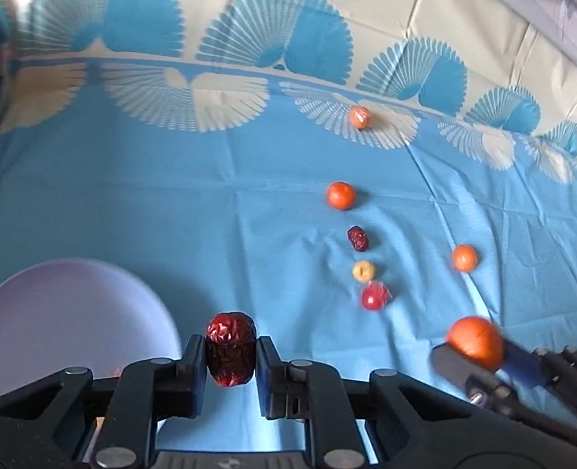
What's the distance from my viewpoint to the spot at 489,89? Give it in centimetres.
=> about 74.2 cm
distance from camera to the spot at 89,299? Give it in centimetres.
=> about 31.6 cm
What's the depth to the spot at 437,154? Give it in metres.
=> about 0.650 m
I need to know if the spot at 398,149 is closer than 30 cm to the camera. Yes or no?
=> no
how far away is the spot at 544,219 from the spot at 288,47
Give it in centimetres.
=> about 58.7 cm
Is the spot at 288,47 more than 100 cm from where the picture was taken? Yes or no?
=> no
